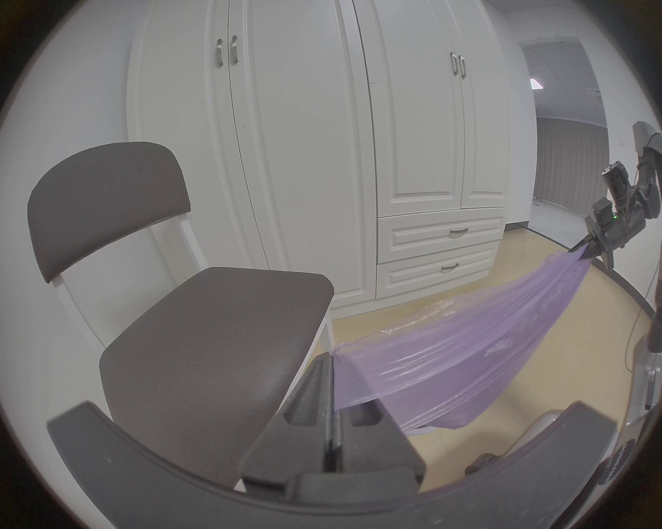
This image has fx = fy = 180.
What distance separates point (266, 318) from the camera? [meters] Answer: Roughly 0.240 m from the viewpoint.
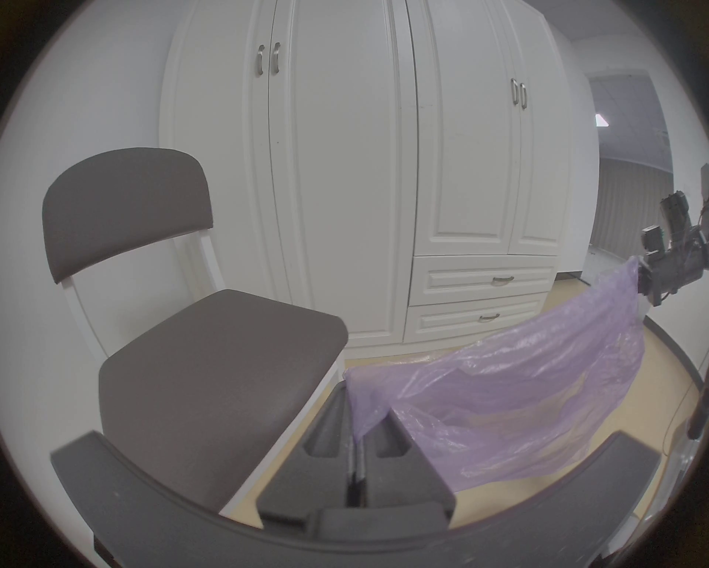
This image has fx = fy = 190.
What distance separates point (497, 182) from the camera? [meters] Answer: Roughly 0.488 m from the viewpoint.
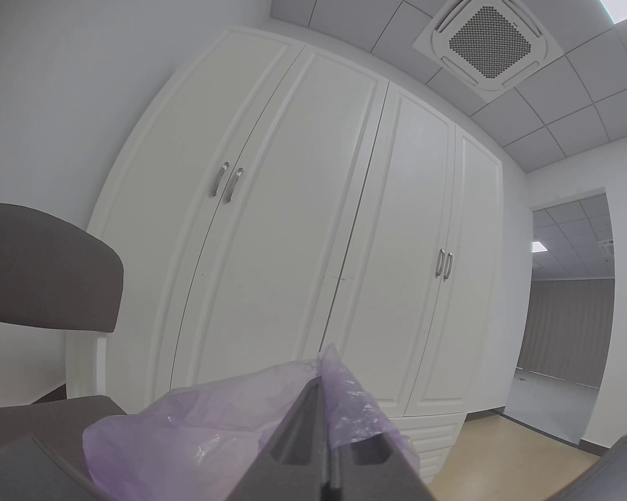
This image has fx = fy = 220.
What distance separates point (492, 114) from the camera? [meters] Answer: Roughly 1.589 m from the viewpoint.
